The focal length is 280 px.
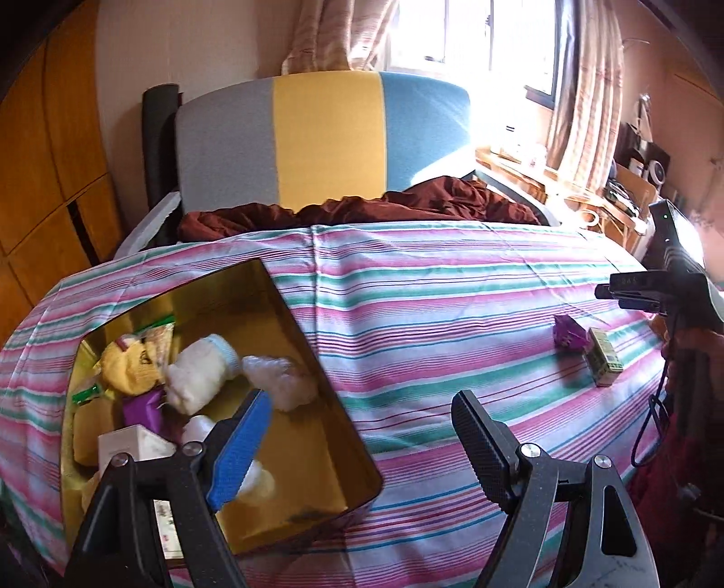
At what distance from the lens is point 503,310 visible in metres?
0.33

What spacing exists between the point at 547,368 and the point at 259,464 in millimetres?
303

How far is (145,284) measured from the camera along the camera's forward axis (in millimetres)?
363

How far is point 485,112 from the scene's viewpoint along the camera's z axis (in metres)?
1.01

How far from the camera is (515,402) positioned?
0.23 metres

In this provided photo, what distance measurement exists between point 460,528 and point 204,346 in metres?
0.26

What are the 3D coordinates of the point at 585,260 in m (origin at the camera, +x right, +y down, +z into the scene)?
(0.488, -0.122, 0.448)

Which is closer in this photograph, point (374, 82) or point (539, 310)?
point (539, 310)

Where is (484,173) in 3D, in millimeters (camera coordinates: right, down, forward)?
(473, -545, 884)

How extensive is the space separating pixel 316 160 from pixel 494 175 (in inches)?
25.74

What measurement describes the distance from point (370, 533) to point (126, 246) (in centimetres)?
77.4

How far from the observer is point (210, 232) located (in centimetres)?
47.6

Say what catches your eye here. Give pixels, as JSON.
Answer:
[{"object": "gold tin", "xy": [337, 408]}]

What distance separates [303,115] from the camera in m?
0.73

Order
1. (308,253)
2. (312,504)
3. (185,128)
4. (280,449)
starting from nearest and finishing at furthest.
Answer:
1. (312,504)
2. (280,449)
3. (308,253)
4. (185,128)

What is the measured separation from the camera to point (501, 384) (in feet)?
0.80

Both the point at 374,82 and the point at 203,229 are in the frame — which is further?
the point at 374,82

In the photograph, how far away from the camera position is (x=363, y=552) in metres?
0.14
